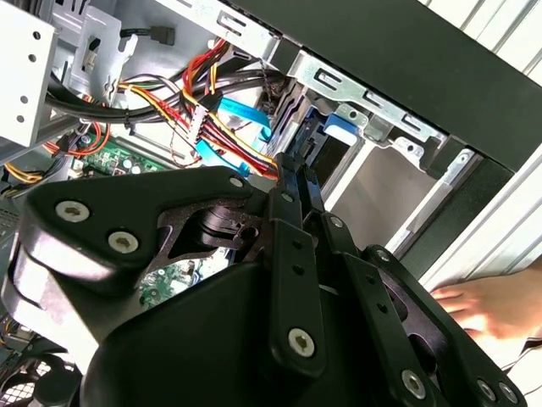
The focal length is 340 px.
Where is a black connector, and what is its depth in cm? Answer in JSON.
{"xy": [163, 34], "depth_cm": 28.1}
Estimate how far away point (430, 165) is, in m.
0.17
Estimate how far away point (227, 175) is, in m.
0.11
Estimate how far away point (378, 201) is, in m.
0.26
